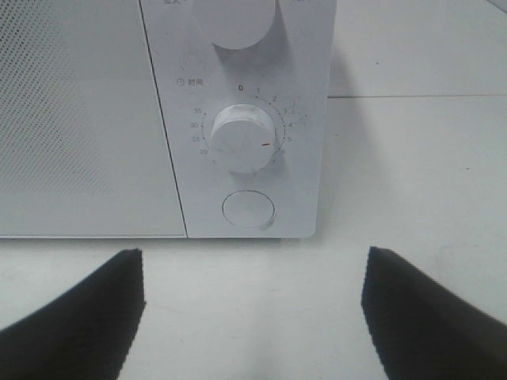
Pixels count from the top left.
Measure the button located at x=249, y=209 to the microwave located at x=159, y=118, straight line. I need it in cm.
The actual distance between the button located at x=249, y=209 and the microwave located at x=159, y=118 is close to 9 centimeters.
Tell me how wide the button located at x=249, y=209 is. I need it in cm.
The estimated width of the button located at x=249, y=209 is 4 centimeters.
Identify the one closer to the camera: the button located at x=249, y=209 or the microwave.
Of the button located at x=249, y=209 and the microwave, the one in front from the camera's view is the microwave.
